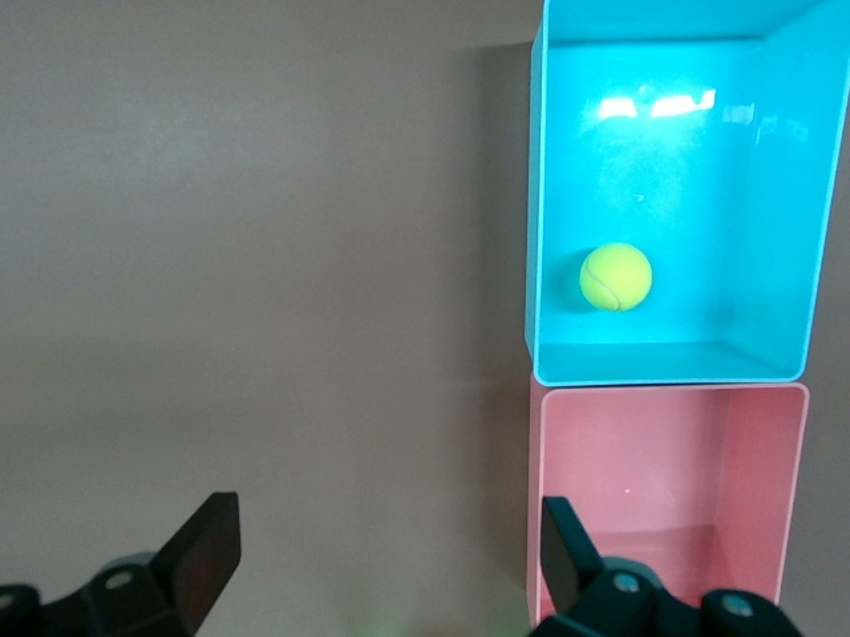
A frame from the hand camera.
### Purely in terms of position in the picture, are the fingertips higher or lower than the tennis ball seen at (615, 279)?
Lower.

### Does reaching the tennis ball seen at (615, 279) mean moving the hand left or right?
Right.

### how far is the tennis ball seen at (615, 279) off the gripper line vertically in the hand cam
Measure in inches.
Up by 2.4 inches.

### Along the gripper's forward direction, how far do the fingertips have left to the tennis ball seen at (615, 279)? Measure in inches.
About 12.3 inches.

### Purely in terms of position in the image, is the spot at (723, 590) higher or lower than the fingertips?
Lower.

